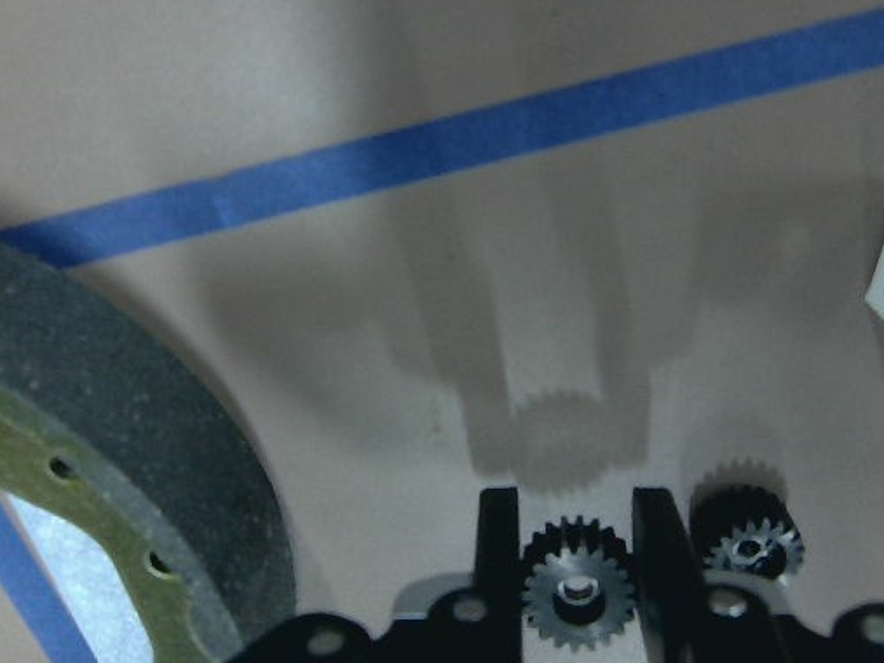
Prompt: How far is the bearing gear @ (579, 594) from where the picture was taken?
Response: 0.150 meters.

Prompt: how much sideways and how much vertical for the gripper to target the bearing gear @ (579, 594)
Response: Right: 0.000 meters and down: 0.005 meters.

